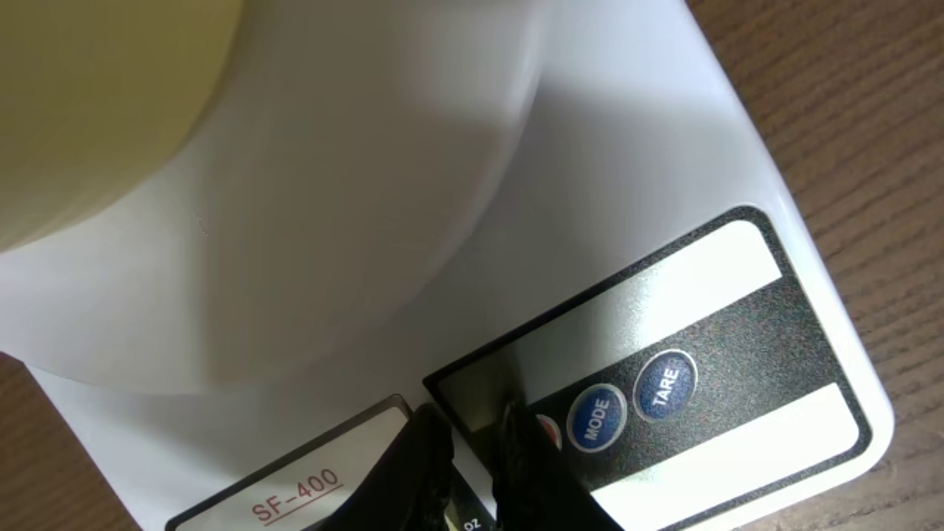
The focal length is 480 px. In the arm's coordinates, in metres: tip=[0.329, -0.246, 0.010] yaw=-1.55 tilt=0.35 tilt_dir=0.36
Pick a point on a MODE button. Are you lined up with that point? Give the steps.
MODE button: pixel (596, 418)
Spot straight below the gripper: (470, 435)
Gap right in the image ~ 0.025 m
Gap up in the image ~ 0.004 m
Image right, in the arm's axes = (cos(yaw), sin(yaw)) = (cos(-1.55), sin(-1.55)) = (0.021, -1.000)
Image up, in the arm's axes = (-sin(yaw), cos(yaw)) = (1.000, 0.021)
Move = gap right * image right + gap up * image up = 0.025 * (0.021, -1.000) + 0.004 * (1.000, 0.021) = (0.005, -0.025) m
Goal = tip + move = (0.329, -0.246) + (0.005, -0.025) = (0.334, -0.271) m
Length of the move = sqrt(0.005**2 + (-0.025)**2) = 0.025 m
Lined up (within 0.02 m)? 0.025 >= 0.02, so no
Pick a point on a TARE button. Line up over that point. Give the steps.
TARE button: pixel (667, 385)
Spot straight below the gripper: (470, 435)
Gap right in the image ~ 0.037 m
Gap up in the image ~ 0.012 m
Image right, in the arm's axes = (cos(yaw), sin(yaw)) = (cos(-1.55), sin(-1.55)) = (0.021, -1.000)
Image up, in the arm's axes = (-sin(yaw), cos(yaw)) = (1.000, 0.021)
Move = gap right * image right + gap up * image up = 0.037 * (0.021, -1.000) + 0.012 * (1.000, 0.021) = (0.013, -0.037) m
Goal = tip + move = (0.329, -0.246) + (0.013, -0.037) = (0.342, -0.283) m
Length of the move = sqrt(0.013**2 + (-0.037)**2) = 0.039 m
Lined up before moving (within 0.02 m)? 0.039 >= 0.02, so no
